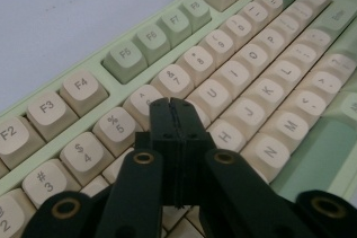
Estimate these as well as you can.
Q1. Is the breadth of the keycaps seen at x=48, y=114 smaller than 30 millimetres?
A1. Yes

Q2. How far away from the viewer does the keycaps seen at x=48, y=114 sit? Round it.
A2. Around 4 inches

